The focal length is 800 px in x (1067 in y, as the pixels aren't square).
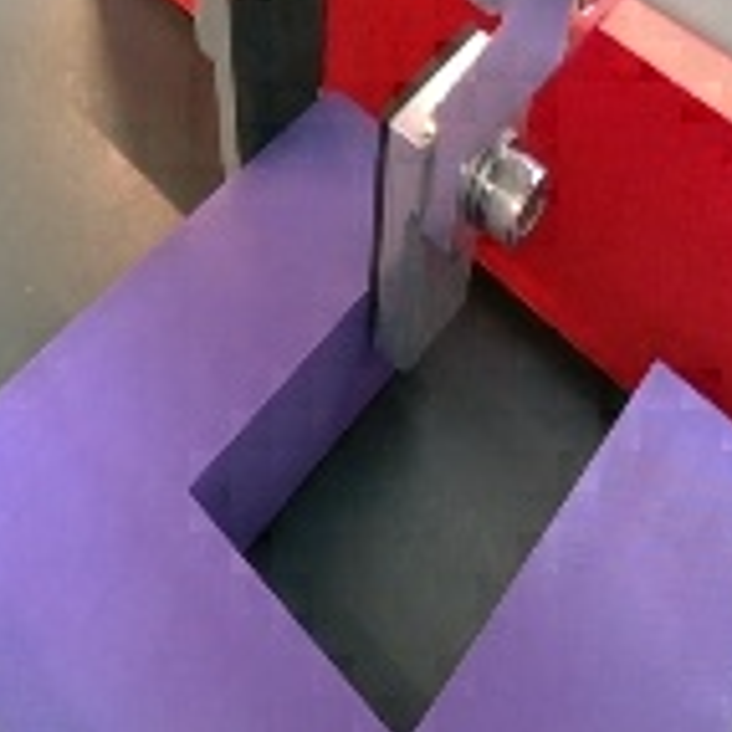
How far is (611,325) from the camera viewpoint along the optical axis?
0.16m

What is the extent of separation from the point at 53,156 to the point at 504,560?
118mm

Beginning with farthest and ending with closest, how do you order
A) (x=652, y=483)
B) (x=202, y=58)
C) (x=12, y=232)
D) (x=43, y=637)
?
(x=202, y=58) → (x=12, y=232) → (x=652, y=483) → (x=43, y=637)

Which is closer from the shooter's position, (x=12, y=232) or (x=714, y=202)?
(x=714, y=202)

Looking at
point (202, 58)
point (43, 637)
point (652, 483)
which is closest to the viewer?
point (43, 637)

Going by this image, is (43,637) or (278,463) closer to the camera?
(43,637)

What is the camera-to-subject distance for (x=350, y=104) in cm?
16.9

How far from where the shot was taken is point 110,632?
0.365 ft

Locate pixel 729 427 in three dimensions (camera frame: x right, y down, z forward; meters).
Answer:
(0.062, 0.008, 0.141)

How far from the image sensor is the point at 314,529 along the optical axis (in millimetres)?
144

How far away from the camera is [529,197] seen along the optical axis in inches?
5.06

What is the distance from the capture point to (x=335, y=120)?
16.6 centimetres

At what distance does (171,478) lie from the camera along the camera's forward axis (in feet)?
0.41

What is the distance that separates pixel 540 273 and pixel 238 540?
7.3 cm

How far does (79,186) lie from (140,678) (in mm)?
96

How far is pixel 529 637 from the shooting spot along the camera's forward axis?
4.67 inches

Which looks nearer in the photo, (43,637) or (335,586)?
(43,637)

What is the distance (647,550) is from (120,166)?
0.12 metres

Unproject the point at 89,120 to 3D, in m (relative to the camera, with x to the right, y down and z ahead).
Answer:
(-0.065, -0.043, 0.184)

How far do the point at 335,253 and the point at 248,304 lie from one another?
0.02 metres

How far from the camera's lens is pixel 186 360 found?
13.5cm

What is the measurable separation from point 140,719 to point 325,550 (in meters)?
0.04

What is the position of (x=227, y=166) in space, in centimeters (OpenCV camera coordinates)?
(-2.9, -3.1, 16.5)
